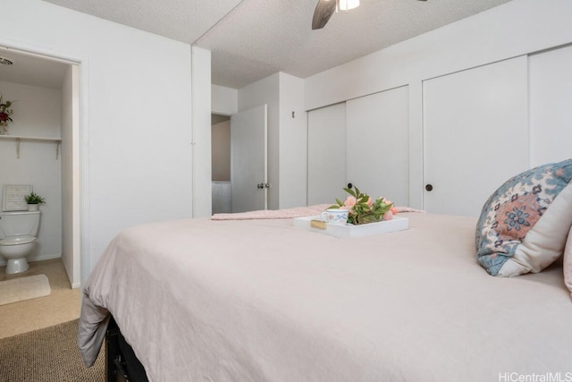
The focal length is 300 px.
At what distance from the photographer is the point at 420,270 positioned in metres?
0.64

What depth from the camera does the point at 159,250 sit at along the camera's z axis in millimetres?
948

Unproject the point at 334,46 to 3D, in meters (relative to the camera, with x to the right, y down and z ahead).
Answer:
(0.47, -1.39, 2.88)

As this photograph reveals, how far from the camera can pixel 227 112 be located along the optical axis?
404 cm

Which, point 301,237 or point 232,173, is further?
point 232,173

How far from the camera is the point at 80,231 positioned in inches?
90.7

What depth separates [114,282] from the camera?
1122 mm

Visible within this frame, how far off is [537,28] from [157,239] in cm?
272

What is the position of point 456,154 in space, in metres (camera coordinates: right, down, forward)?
(1.42, -0.31, 2.49)

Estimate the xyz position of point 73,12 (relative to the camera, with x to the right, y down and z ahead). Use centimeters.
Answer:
(-160, -134, 224)

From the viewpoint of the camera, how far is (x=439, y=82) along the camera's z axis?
256 centimetres

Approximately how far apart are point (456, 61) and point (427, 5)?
51 cm

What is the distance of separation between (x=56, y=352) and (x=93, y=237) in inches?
34.6

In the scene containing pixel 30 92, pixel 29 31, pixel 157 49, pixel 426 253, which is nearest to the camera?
pixel 426 253

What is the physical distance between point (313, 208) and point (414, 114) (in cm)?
156

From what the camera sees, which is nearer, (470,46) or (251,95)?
(470,46)

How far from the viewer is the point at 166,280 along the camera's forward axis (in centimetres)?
80

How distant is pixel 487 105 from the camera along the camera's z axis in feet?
7.57

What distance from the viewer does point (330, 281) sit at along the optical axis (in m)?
0.59

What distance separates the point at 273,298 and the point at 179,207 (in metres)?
2.46

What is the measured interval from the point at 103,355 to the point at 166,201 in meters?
1.32

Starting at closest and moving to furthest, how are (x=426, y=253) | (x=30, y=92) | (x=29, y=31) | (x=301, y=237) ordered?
(x=426, y=253), (x=301, y=237), (x=29, y=31), (x=30, y=92)

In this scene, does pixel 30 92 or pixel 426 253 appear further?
pixel 30 92
